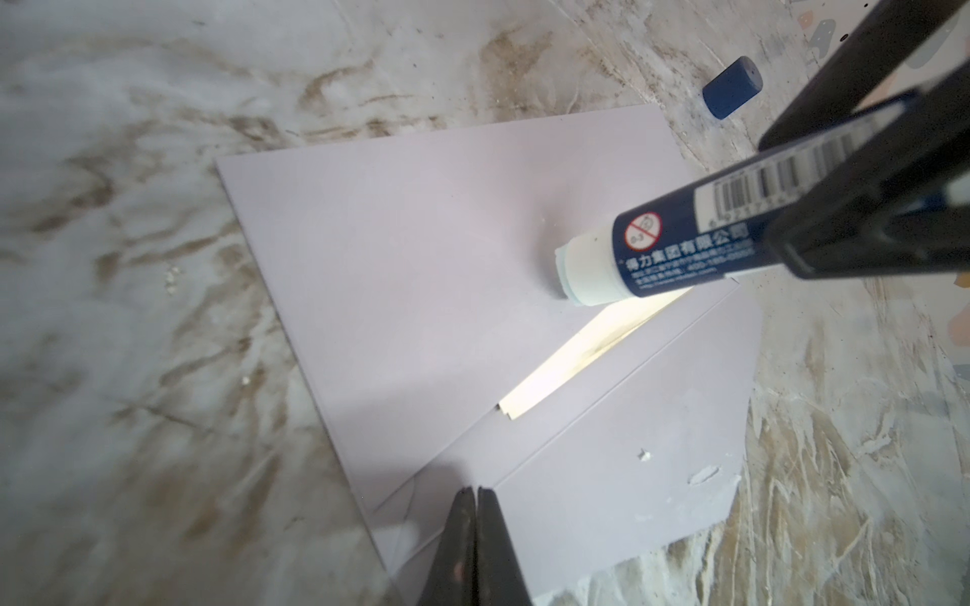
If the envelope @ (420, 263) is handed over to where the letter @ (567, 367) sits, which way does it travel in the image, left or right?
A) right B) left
A
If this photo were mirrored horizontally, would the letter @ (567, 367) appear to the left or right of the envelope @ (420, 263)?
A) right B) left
B
